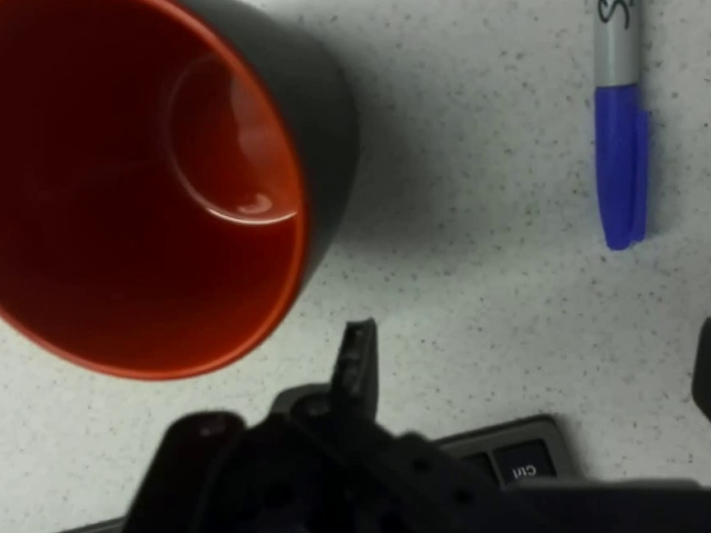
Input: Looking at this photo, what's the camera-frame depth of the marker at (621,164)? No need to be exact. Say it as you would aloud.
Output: Eighteen centimetres
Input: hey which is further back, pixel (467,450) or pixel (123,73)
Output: Pixel (467,450)
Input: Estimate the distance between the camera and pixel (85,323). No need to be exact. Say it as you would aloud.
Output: Sixteen centimetres
